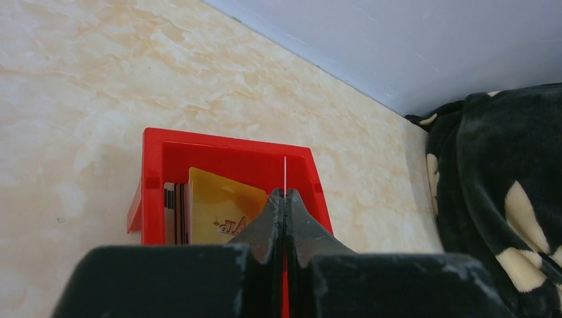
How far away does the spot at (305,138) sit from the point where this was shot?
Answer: approx. 35 cm
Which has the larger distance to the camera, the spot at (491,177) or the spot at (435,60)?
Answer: the spot at (435,60)
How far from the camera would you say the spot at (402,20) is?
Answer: approx. 40 cm
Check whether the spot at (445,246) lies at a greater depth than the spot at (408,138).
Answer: no
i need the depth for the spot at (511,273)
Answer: approx. 32 cm
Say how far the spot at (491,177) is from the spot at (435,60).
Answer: approx. 20 cm
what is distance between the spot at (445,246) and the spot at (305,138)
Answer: approx. 24 cm
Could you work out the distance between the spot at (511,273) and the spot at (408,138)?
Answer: approx. 24 cm
